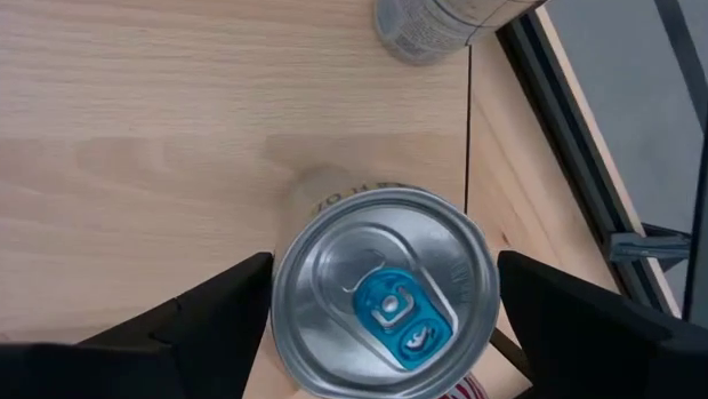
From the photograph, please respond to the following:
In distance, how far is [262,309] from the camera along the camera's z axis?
0.315 feet

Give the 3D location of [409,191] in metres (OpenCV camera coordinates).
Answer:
(0.014, -0.002, 0.092)

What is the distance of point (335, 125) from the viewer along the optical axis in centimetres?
21.0

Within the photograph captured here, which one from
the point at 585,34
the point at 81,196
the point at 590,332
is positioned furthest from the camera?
the point at 585,34

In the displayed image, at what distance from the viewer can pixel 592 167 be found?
0.261m

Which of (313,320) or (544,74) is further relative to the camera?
(544,74)

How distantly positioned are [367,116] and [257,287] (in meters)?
0.142

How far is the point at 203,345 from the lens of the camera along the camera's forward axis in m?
0.068

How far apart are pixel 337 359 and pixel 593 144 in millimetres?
249

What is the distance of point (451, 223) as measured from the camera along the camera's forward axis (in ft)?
0.310

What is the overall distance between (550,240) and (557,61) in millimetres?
131

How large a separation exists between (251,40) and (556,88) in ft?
0.649

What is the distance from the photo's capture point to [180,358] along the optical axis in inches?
2.41

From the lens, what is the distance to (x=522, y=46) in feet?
0.801

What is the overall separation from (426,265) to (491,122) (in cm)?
20.1

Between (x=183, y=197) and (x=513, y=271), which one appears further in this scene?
(x=183, y=197)

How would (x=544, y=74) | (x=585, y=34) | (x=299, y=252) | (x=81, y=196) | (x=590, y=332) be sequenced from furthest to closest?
(x=585, y=34) > (x=544, y=74) > (x=81, y=196) > (x=299, y=252) > (x=590, y=332)

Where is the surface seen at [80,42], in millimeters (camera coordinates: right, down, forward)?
(-138, -79, 186)

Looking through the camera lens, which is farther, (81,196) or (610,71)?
(610,71)

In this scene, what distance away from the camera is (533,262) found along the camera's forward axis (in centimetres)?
9.4

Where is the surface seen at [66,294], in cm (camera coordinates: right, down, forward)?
(-15.6, 5.2, 20.0)

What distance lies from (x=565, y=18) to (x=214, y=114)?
51.11 inches

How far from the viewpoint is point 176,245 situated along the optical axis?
0.675 ft
